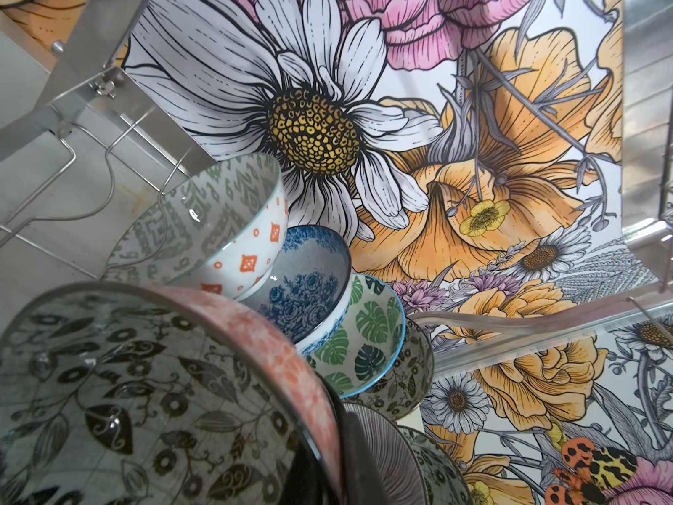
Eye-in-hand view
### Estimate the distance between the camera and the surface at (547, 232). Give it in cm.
42.1 cm.

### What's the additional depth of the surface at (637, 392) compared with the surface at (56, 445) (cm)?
37.2 cm.

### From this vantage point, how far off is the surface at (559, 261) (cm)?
46.3 cm.

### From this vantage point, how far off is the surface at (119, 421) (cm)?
11.3 cm.

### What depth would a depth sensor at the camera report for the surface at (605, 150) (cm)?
34.2 cm.

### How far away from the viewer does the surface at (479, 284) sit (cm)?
49.6 cm.

